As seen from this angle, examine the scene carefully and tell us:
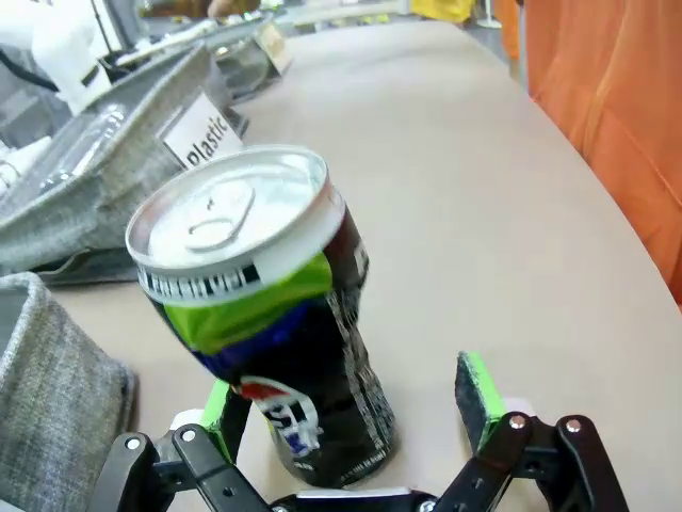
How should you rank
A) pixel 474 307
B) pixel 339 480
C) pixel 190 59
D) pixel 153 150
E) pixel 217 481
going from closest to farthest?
1. pixel 217 481
2. pixel 339 480
3. pixel 474 307
4. pixel 153 150
5. pixel 190 59

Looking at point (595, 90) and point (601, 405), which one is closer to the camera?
point (601, 405)

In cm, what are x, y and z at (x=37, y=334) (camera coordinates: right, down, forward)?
(-14.0, 3.2, 13.8)

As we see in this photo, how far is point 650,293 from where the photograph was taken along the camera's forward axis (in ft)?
0.621

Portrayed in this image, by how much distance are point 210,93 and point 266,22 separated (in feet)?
1.055

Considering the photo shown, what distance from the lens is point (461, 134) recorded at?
35.3 centimetres

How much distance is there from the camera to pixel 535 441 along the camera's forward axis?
0.090m

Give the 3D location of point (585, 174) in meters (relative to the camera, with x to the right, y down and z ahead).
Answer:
(0.209, -0.077, 0.281)

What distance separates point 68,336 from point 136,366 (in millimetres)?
71

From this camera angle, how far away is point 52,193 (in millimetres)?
220

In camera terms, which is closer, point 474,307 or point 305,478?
point 305,478

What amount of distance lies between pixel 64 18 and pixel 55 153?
0.445 m

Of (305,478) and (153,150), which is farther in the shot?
(153,150)

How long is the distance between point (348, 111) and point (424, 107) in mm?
88

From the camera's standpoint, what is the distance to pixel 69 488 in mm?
125

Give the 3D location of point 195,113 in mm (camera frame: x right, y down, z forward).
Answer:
(-139, -143, 332)

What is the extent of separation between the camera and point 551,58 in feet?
1.145

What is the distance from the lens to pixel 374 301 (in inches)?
9.05

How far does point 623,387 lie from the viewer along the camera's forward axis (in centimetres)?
15.6

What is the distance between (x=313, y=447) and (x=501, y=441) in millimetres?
66

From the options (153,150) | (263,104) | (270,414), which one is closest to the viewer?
(270,414)

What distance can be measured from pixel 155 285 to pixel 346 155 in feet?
0.993

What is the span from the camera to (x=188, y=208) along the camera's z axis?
90 millimetres
